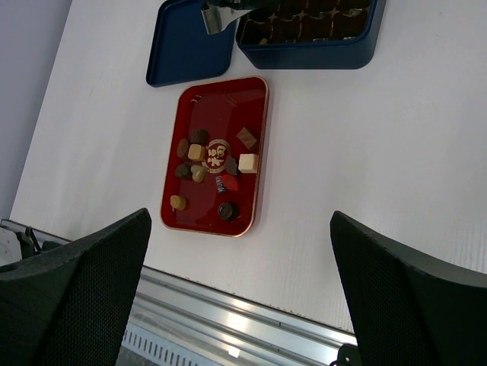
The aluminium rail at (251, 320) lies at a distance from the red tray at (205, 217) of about 15.9 centimetres.
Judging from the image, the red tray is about 23.9 centimetres long.
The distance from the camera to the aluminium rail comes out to 39.2 centimetres.
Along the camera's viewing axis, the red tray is 45.5 centimetres out.
